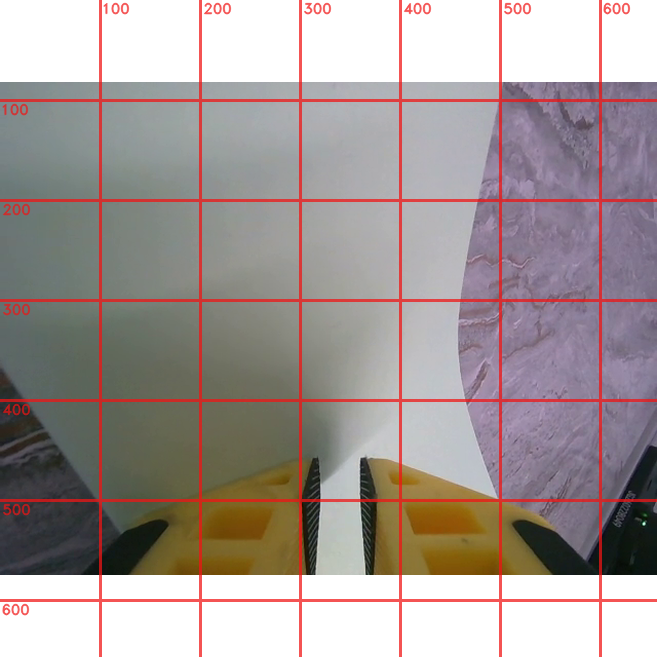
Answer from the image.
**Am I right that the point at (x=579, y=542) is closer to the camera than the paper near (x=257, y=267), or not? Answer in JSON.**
{"result": false}

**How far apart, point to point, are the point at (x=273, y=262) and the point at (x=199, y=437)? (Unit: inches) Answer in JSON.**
{"result_in": 1.4}

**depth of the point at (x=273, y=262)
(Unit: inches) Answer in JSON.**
{"result_in": 3.2}

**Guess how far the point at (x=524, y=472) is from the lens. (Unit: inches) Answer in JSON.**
{"result_in": 7.3}

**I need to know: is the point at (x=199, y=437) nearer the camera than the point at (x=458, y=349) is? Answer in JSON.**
{"result": true}

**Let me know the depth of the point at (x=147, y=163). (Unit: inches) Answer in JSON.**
{"result_in": 2.5}

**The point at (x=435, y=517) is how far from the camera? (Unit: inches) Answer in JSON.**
{"result_in": 2.8}

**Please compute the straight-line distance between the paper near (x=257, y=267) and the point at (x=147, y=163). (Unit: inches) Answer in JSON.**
{"result_in": 1.0}

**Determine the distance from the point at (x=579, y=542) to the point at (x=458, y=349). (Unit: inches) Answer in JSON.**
{"result_in": 9.4}

